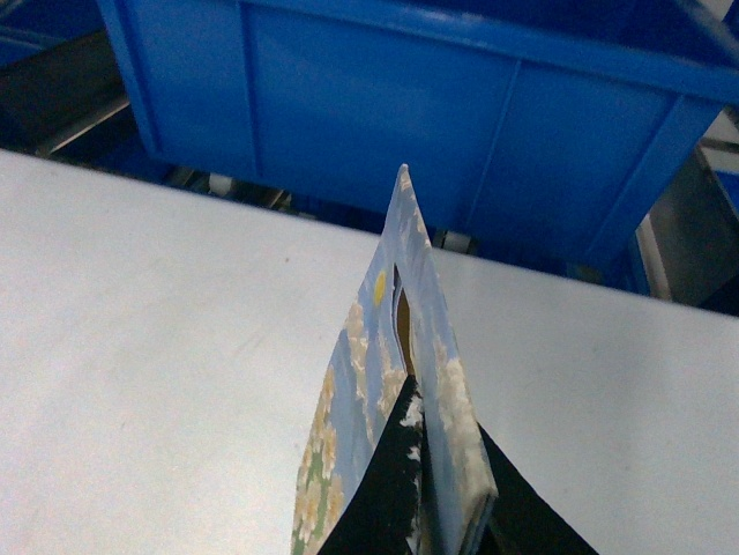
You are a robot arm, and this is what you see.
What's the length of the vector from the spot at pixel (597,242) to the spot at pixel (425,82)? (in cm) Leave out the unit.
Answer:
18.6
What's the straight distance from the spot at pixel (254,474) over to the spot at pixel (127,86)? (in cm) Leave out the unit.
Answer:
32.7
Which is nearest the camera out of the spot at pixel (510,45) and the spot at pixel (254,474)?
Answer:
spot at pixel (254,474)
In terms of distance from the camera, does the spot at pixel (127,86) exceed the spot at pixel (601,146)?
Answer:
Yes
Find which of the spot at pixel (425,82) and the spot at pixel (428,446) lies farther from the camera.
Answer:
spot at pixel (425,82)
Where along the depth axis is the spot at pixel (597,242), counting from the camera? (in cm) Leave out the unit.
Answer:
37.1
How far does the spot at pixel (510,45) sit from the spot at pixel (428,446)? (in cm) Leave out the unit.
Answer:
27.3
